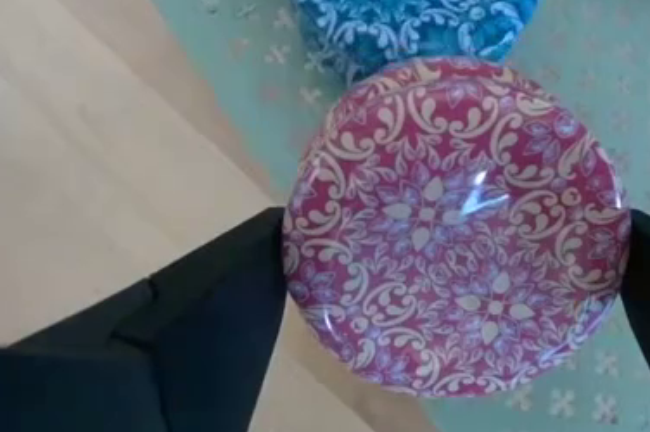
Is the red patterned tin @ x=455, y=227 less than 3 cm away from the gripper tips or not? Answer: Yes
